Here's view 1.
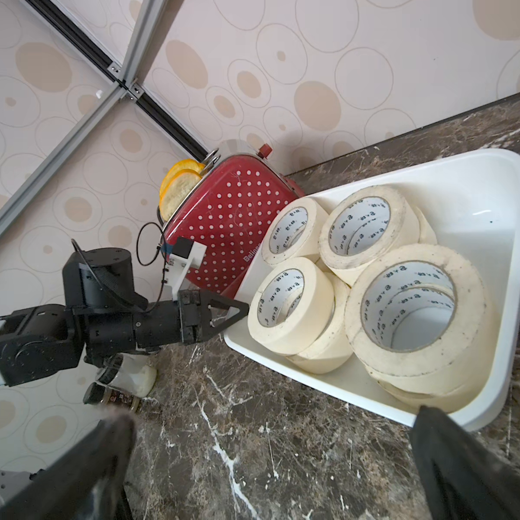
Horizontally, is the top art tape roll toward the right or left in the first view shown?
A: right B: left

A

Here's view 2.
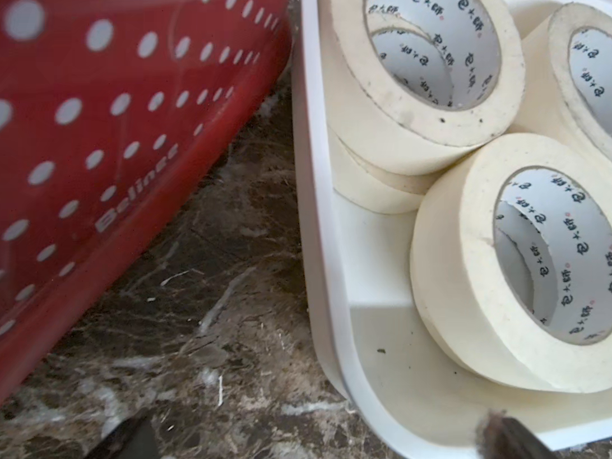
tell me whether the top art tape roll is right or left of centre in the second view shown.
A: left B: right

B

